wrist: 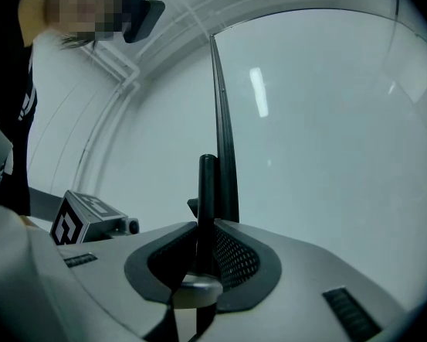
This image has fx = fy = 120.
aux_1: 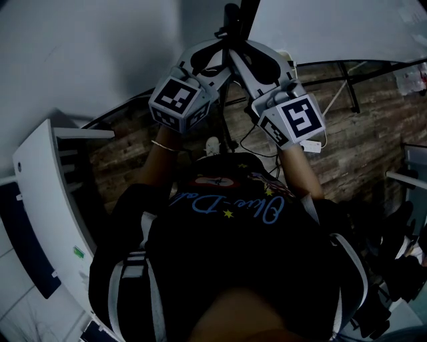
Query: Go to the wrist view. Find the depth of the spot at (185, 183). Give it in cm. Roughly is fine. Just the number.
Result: 62
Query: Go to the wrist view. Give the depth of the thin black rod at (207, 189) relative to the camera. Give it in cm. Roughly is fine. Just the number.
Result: 11
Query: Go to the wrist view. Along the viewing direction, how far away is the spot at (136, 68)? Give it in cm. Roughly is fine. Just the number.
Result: 106
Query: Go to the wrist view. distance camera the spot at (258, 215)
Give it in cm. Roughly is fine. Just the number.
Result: 41
